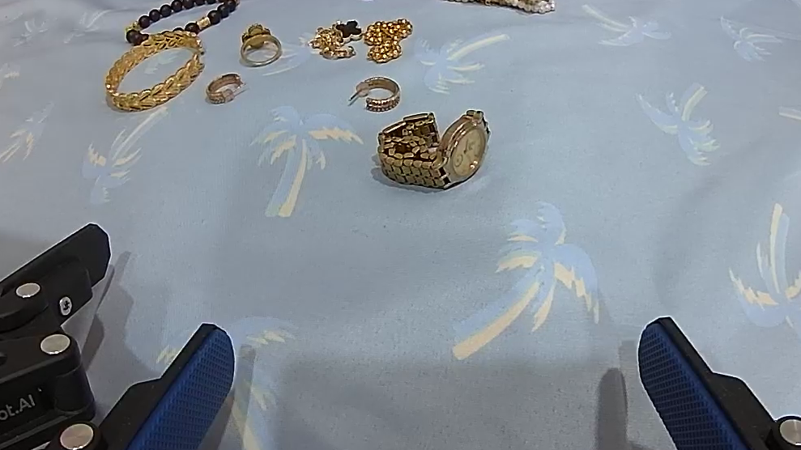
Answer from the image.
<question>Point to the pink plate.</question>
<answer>No pink plate in this image.</answer>
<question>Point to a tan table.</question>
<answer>Not in this picture.</answer>
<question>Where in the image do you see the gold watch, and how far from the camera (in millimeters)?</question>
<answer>(436, 150), 166 mm</answer>
